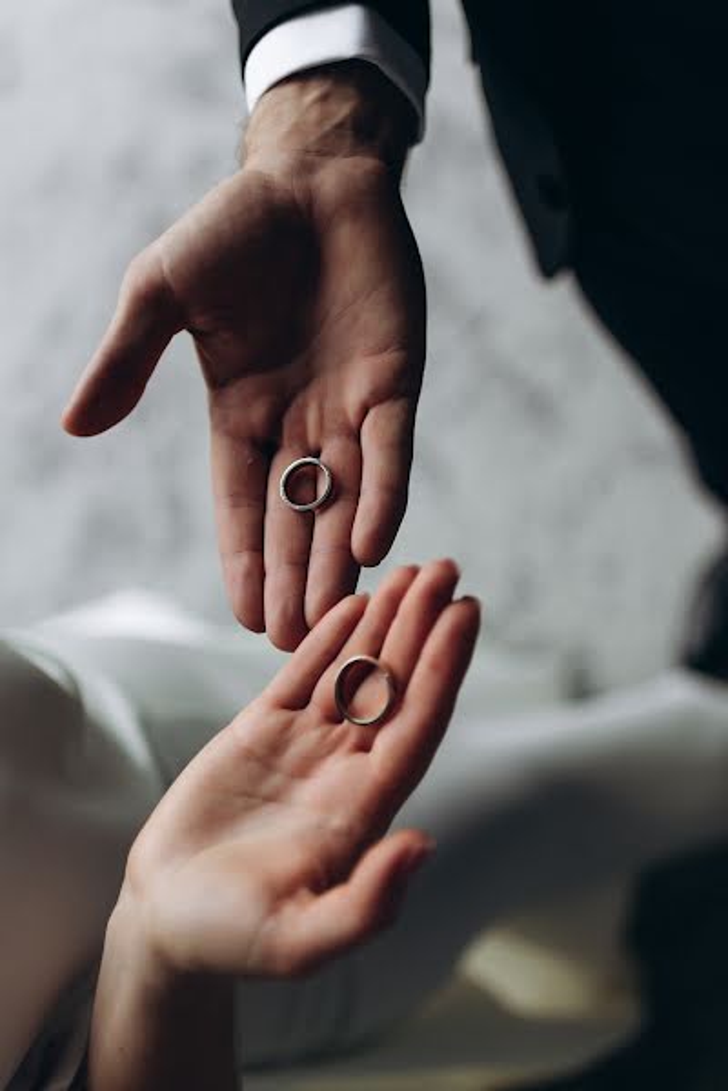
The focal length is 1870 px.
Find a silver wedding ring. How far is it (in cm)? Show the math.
Pixel: (343, 693)
Edge pixels: (361, 655), (366, 726)
Size in pixels = sqrt((366 - 361)^2 + (726 - 655)^2) = 71 px
True size: about 2.1 cm
Depth = focal length * true size / size in pixels = 1870 * 2.1 / 71 = 55.3 cm
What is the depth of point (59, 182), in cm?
69.5
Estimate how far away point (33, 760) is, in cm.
58.7
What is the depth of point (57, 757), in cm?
59.9
